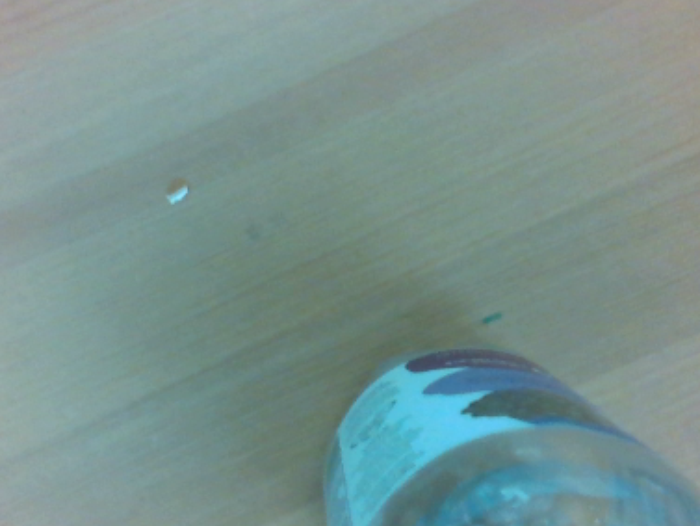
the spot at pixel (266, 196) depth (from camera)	27.8cm
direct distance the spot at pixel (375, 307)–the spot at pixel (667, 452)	8.5cm
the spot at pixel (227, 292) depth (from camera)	27.8cm
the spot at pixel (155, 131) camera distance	27.4cm
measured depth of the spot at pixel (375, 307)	28.3cm
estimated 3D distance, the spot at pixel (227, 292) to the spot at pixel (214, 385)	2.4cm
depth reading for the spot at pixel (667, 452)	29.4cm
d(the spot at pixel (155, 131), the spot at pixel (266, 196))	3.1cm
